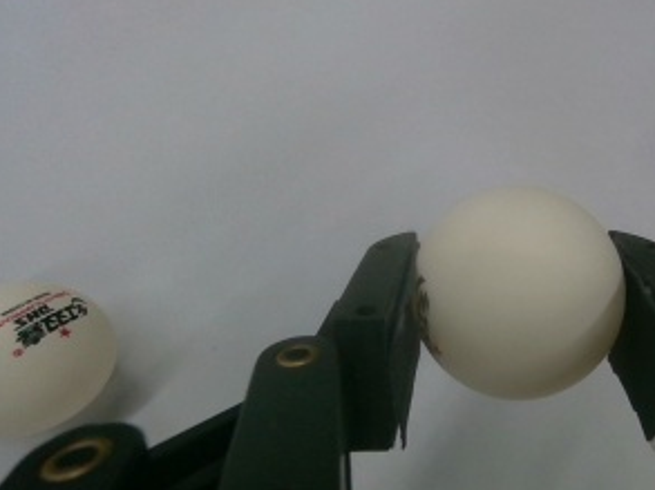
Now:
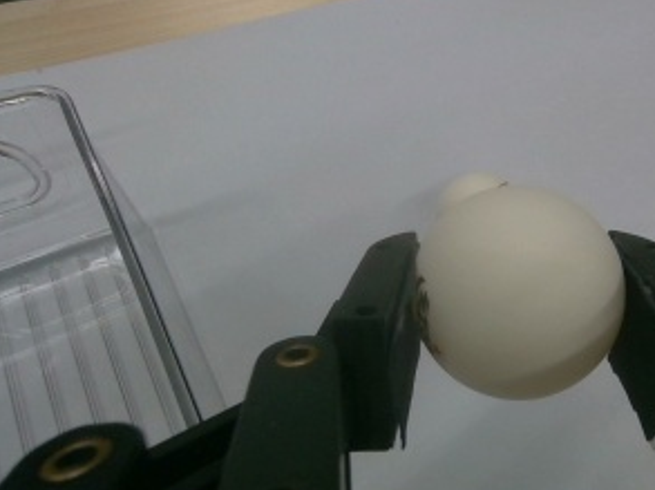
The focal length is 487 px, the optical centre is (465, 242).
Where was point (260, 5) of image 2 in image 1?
out of view
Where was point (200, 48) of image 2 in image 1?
out of view
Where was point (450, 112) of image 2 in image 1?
[61, 163]
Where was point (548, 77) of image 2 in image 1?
[238, 77]
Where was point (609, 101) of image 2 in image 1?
[328, 95]
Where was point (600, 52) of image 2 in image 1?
[320, 29]
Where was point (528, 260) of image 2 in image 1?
moved
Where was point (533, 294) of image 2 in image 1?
moved
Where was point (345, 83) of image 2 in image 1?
out of view
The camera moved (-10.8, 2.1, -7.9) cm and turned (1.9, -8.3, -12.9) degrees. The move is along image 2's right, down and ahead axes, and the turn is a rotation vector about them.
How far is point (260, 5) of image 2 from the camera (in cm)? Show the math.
Match in image 1: out of view, so can't triangulate
Estimated depth ≈ 33.6 cm
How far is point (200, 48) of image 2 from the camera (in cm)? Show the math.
Match in image 1: out of view, so can't triangulate
Estimated depth ≈ 28.0 cm
